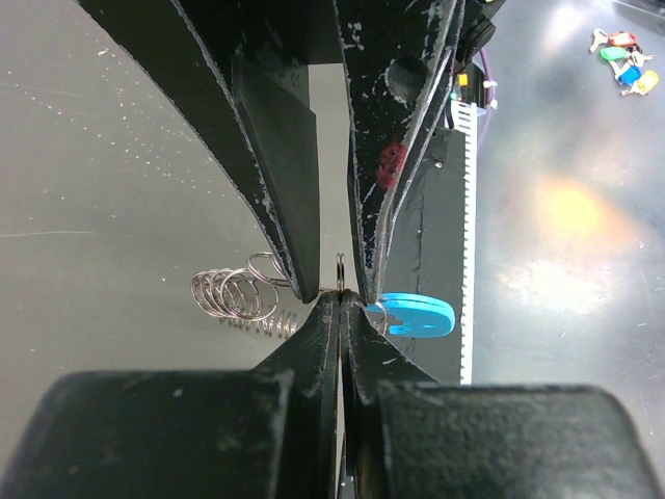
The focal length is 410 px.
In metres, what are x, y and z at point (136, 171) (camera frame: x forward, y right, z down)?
(0.403, -0.201, -0.079)

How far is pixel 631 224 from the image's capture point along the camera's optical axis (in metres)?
0.54

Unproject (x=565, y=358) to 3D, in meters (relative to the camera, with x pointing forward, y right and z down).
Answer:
(0.459, 0.260, 0.123)

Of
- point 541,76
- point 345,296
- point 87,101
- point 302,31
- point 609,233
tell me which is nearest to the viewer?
point 302,31

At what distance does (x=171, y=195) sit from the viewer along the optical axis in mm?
405

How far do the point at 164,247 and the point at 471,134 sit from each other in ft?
1.27

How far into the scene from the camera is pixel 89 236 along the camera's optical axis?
1.233ft

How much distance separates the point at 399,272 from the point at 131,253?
26.8 cm

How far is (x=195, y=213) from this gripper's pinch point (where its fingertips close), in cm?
29.9

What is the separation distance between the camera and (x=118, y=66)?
42.8 centimetres

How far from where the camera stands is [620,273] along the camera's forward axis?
512 millimetres

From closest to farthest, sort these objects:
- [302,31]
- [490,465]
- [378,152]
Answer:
[490,465]
[378,152]
[302,31]

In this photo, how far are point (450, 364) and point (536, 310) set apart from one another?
0.13 m

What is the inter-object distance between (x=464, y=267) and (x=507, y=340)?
92mm

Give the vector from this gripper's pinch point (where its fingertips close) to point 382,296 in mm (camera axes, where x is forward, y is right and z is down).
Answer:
(19, 18, 0)

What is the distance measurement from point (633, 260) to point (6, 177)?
28.06 inches

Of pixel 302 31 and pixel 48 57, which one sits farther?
pixel 48 57

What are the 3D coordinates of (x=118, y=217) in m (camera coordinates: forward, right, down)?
(0.387, -0.210, -0.031)

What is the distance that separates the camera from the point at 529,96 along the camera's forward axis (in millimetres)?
557

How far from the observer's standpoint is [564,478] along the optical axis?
0.03 metres

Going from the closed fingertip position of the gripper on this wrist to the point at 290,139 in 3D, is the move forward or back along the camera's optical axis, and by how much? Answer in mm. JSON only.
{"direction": "back", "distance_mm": 34}

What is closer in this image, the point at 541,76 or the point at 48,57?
the point at 48,57

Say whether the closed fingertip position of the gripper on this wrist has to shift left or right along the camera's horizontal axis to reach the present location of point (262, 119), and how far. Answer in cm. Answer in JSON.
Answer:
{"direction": "left", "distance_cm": 1.9}

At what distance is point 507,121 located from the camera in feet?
1.76

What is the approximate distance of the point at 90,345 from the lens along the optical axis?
0.35 meters

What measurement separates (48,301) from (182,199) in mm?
148
